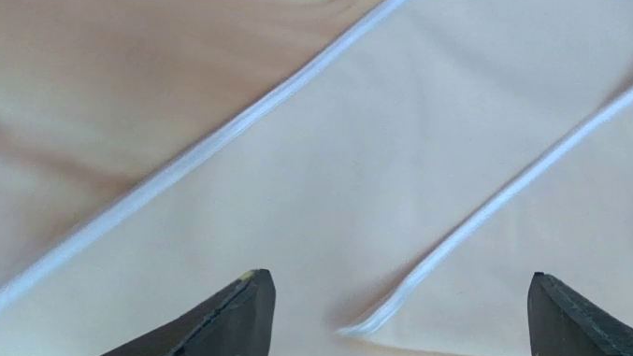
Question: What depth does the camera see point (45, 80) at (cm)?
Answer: about 27.9 centimetres

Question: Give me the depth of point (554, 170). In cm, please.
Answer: about 38.0 centimetres

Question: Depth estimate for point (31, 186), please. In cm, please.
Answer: about 27.4 centimetres

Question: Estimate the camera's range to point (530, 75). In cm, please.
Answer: about 37.6 centimetres

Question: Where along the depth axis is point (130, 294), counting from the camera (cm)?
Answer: about 28.4 centimetres

